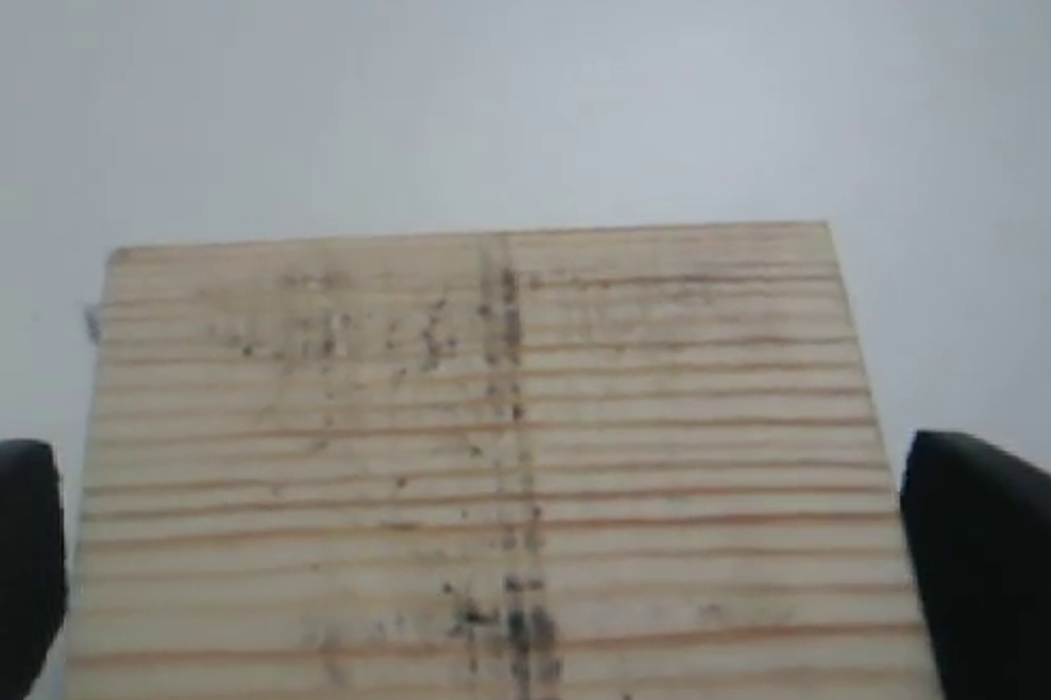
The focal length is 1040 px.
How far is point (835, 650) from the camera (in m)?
0.097
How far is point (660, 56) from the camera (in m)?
0.223
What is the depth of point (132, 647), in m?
0.096
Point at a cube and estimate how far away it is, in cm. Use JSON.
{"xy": [475, 515], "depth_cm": 10.2}
